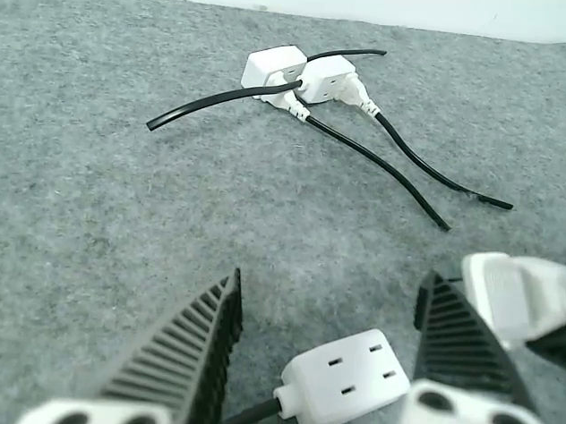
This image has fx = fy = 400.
straight-line distance the surface at (436, 146) to the surface at (511, 47): 32 cm
the surface at (195, 409) distance from viewpoint: 7 cm
further back: the surface at (477, 227) or the surface at (451, 298): the surface at (477, 227)
range to the surface at (436, 146): 34 cm
range to the surface at (496, 9): 53 cm
range to the surface at (511, 47): 55 cm
the surface at (182, 82) depth estimate: 30 cm
